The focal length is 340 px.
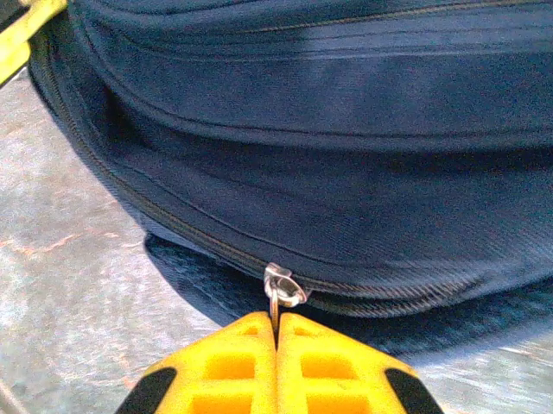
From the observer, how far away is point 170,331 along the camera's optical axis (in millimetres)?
230

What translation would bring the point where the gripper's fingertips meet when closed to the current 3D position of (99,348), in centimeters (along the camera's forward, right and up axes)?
(16.8, -14.1, -7.8)

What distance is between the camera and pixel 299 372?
6.3 centimetres

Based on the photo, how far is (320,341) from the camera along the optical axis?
7.4 cm

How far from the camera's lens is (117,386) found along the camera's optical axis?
0.816ft

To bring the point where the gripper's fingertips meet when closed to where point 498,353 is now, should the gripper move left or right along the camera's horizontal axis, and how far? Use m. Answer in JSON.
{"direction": "right", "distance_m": 0.094}

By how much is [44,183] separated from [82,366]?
6.72 inches

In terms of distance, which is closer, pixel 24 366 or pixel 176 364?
pixel 176 364

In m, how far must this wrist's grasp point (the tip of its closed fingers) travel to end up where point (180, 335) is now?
0.16

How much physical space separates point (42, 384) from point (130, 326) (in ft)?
0.40

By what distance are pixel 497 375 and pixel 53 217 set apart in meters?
0.35

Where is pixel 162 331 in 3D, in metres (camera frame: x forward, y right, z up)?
(0.233, -0.081, -0.089)

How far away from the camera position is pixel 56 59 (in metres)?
0.16

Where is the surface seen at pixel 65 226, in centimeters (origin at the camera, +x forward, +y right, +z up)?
(29.5, -18.9, -2.0)

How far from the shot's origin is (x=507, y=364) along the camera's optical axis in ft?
0.47

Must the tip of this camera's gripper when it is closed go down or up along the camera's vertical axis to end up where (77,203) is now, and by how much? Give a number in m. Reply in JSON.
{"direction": "up", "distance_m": 0.035}

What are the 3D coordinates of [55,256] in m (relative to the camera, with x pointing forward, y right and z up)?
(0.298, -0.200, -0.047)

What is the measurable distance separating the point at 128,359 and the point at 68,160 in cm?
18.1

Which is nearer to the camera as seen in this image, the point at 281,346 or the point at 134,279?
the point at 281,346

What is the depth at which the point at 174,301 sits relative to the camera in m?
0.23

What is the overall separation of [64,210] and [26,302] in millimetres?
99

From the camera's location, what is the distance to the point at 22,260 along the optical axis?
32.2 cm

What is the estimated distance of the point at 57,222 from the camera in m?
0.30

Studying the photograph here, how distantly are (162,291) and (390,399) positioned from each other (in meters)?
0.21

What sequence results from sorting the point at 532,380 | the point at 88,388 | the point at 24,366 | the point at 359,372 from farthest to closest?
the point at 24,366 > the point at 88,388 > the point at 532,380 > the point at 359,372

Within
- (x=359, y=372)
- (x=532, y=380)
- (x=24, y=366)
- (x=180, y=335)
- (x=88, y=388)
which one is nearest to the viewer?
(x=359, y=372)
